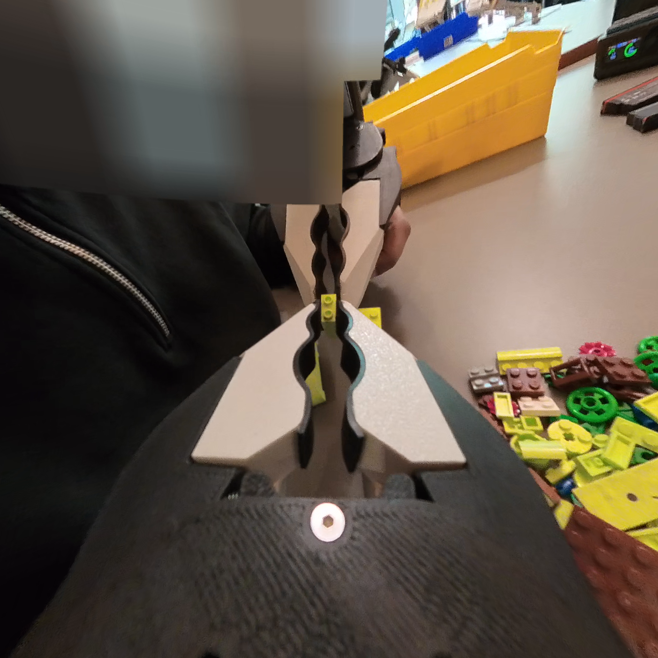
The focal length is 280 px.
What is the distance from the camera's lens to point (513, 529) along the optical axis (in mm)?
53

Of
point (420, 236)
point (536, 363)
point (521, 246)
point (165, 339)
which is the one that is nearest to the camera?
point (536, 363)

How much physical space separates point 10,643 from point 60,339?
0.419 feet

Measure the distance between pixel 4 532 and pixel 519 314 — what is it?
0.30 metres

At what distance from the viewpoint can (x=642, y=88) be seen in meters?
0.32

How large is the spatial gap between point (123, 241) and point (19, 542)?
172 mm

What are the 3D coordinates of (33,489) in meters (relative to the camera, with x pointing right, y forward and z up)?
(-0.131, 0.125, -0.071)

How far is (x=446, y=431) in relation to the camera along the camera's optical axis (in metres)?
0.07

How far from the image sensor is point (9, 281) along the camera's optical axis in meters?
0.14

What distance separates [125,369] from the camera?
177 mm

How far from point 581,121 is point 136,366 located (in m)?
0.56

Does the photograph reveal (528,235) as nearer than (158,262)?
No

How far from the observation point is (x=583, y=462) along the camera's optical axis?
12.1cm

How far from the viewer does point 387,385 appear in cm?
8.3

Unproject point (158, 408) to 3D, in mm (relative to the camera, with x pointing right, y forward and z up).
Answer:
(-117, 193, -55)

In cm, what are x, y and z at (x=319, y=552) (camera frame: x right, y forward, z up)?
(-0.2, 4.6, -3.7)

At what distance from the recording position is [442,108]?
35.5cm

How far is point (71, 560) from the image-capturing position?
12.6 centimetres

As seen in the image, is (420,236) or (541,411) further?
(420,236)

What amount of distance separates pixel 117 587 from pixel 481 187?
0.44m

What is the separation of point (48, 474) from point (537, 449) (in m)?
0.23

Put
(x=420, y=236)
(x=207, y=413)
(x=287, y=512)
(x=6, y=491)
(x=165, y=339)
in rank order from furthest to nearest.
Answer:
(x=420, y=236) → (x=165, y=339) → (x=6, y=491) → (x=207, y=413) → (x=287, y=512)

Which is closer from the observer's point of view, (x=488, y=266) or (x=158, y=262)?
(x=158, y=262)
